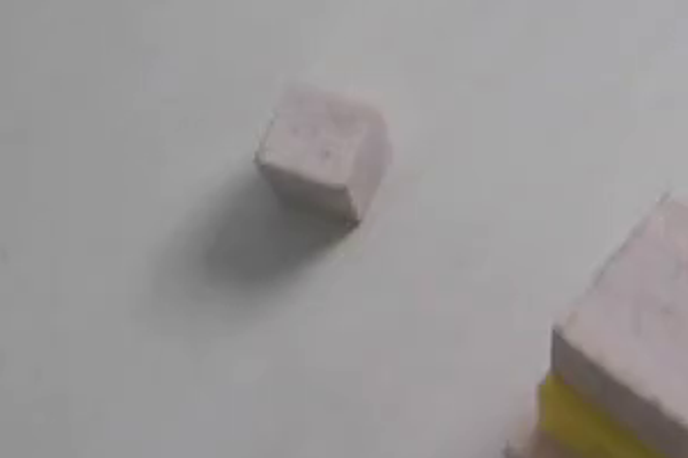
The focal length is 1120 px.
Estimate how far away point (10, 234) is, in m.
0.48
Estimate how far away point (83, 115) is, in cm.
49.8
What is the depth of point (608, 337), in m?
0.27
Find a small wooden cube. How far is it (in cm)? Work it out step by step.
Pixel: (329, 147)
Endpoints: (267, 133), (384, 171)
Size in the image = √((384 − 267)² + (171 − 133)²) = 123 px
Actual size ≈ 5.1 cm
Distance = focal length × actual size / size in the image = 1120 × 5.1 / 123 = 46.4 cm
